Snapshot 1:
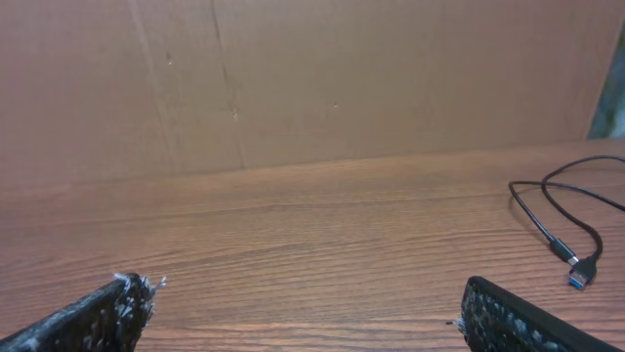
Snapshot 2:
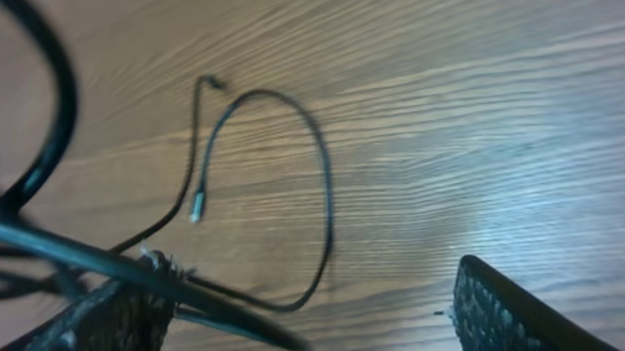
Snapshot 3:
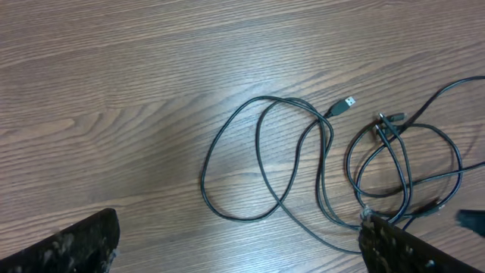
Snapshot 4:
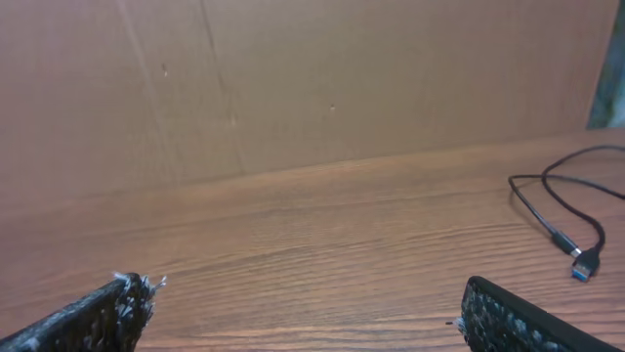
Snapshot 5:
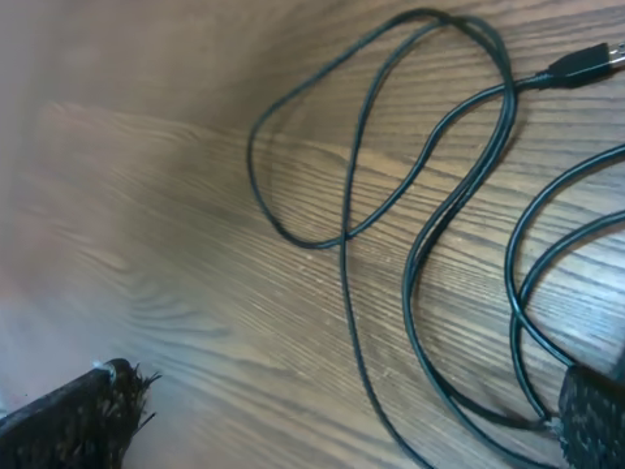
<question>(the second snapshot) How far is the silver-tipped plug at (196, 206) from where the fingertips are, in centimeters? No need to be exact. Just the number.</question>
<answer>34</answer>
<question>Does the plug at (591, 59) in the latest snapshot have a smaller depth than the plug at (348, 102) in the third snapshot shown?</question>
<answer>Yes</answer>
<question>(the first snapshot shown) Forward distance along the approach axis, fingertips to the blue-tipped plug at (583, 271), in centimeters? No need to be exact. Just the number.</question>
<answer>17</answer>
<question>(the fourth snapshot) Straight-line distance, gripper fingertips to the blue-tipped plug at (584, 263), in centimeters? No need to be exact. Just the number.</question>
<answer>34</answer>
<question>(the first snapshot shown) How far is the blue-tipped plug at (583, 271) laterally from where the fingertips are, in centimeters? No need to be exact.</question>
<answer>right by 26</answer>
